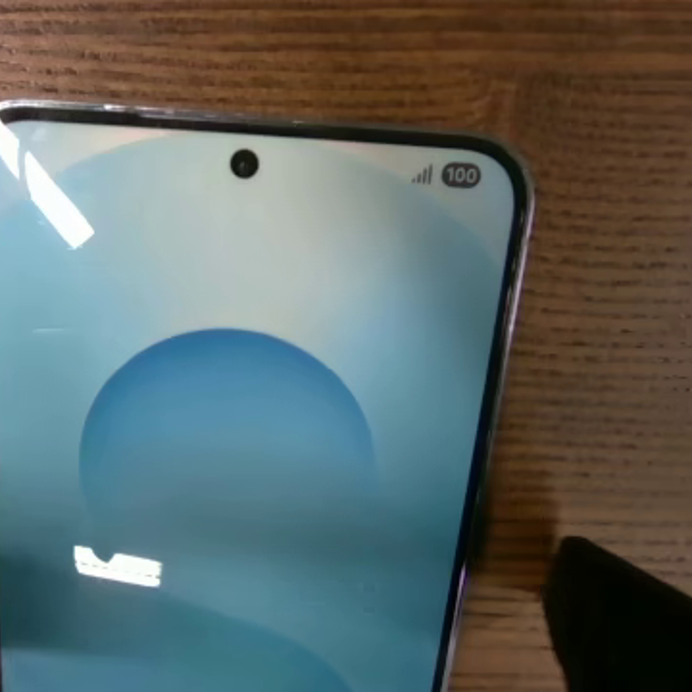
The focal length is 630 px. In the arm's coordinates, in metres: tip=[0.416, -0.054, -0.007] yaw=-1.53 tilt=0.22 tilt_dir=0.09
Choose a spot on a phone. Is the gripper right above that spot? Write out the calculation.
Phone: pixel (245, 275)
Spot straight below the gripper: (258, 563)
Offset right in the image ≈ -0.002 m
Offset up in the image ≈ 0.044 m
Image right, in the arm's axes = (cos(yaw), sin(yaw)) = (cos(-1.53), sin(-1.53)) = (0.041, -0.999)
Image up, in the arm's axes = (-sin(yaw), cos(yaw)) = (0.999, 0.041)
Move = offset right * image right + offset up * image up = -0.002 * (0.041, -0.999) + 0.044 * (0.999, 0.041) = (0.044, 0.004) m
Goal = tip + move = (0.416, -0.054) + (0.044, 0.004) = (0.460, -0.050) m
Length of the move = sqrt(0.044^2 + 0.004^2) = 0.044 m
Lined up (within 0.02 m)? 0.044 >= 0.02, so no
